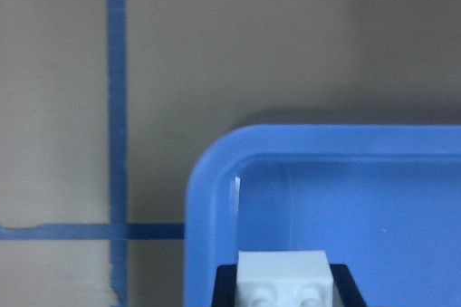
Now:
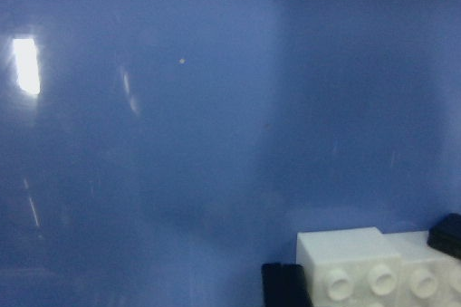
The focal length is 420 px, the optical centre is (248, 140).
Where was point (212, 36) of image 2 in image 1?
[404, 218]
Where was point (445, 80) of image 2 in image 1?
out of view
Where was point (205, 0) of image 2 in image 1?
[401, 200]
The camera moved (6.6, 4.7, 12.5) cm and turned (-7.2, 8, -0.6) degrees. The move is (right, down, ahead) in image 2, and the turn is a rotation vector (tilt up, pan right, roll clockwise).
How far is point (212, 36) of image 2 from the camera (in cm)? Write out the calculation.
Match in image 1: (404, 218)
Lens distortion: small
Corrected for the turn = (404, 218) rotated by (7.2, -8, 0.6) degrees = (338, 164)
Disparity in y = 164 - 36 = 128 px
Pixels from centre = 164 - 140 = 24 px
Depth = (focal length * move down - pixels from centre * move ahead) / disparity = (420 * 4.7 - 24 * 12.5) / 128 = (1974 - 300) / 128 = 1674 / 128 = 13.1 cm
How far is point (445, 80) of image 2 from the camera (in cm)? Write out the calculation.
Match in image 1: out of view, so can't triangulate
Depth by eye: about 15.1 cm
